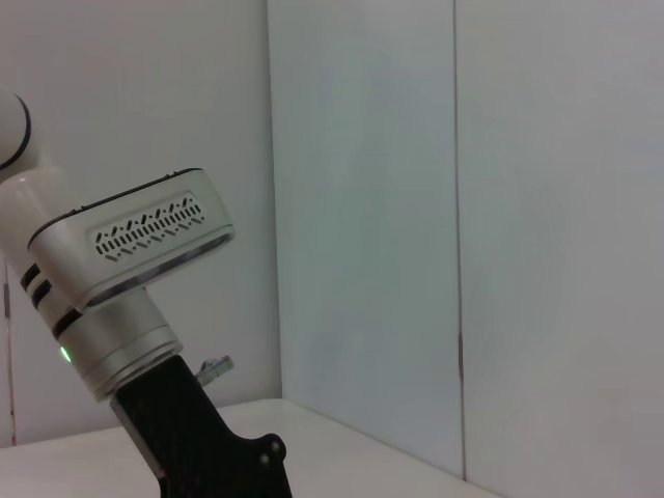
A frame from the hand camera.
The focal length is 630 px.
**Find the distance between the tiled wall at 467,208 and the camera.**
60.1 cm.

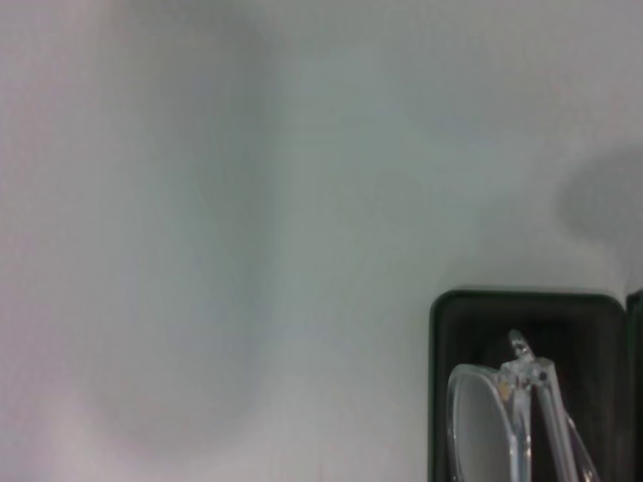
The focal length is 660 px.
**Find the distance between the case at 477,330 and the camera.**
23.0 cm.

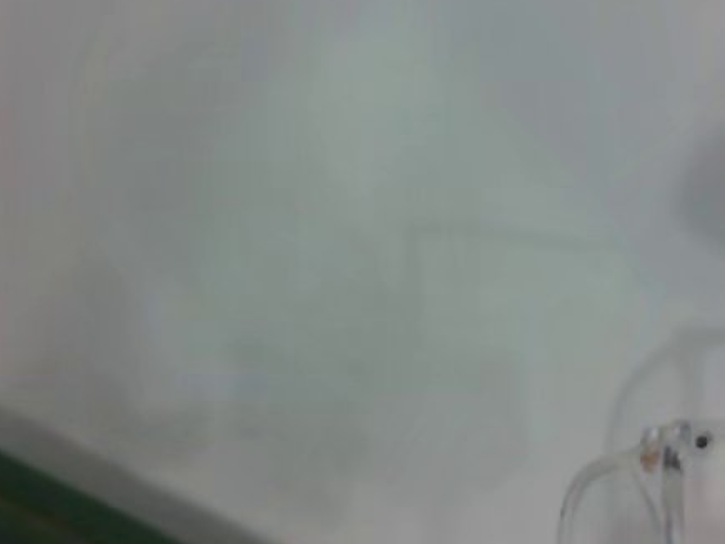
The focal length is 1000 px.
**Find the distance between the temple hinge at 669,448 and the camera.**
30.8 cm.

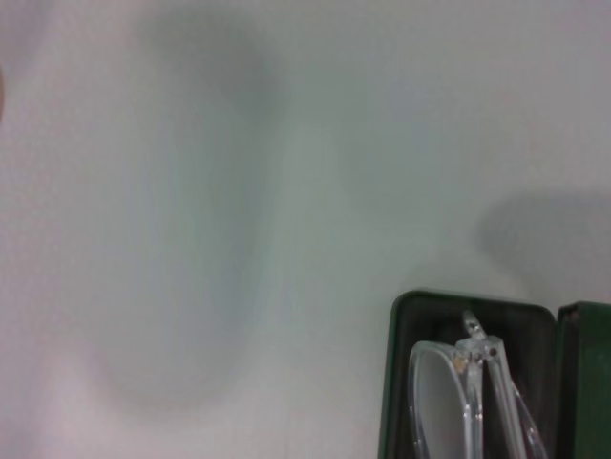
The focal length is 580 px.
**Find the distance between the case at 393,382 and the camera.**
23.7 cm.

